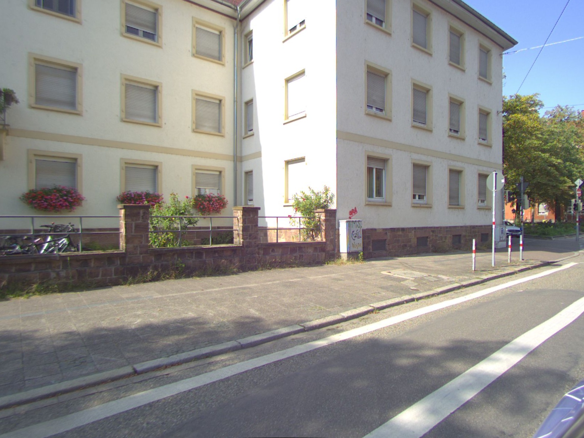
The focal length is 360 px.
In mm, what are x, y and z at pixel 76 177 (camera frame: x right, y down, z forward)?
(-7369, -1380, 12251)

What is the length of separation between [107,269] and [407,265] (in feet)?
26.0

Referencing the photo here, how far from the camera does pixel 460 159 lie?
16.1 m

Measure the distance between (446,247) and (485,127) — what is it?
687 centimetres

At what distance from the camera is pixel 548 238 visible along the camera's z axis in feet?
85.3

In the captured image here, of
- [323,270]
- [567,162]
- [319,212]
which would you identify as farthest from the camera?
[567,162]

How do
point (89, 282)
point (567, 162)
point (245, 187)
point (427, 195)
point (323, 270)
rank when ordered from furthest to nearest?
point (567, 162) > point (245, 187) > point (427, 195) > point (323, 270) > point (89, 282)

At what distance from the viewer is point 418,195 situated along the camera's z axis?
47.7ft

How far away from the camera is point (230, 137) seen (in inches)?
623

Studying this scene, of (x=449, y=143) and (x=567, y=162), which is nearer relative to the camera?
(x=449, y=143)

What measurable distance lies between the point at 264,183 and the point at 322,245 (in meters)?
4.67

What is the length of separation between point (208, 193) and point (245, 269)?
6.73m

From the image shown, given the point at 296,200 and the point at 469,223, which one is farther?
the point at 469,223

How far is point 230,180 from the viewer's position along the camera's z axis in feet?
51.9

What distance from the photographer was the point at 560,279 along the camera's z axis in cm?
926

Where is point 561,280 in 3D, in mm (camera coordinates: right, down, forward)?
(6651, 1459, 9062)

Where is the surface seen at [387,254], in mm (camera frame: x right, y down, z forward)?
(3413, 1220, 12983)

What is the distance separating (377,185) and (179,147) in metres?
8.01

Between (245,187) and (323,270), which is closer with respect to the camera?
(323,270)

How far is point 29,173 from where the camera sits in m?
11.4

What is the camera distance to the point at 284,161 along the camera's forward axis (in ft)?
44.8

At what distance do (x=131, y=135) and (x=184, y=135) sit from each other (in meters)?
2.04

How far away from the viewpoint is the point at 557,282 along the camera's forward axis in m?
8.74
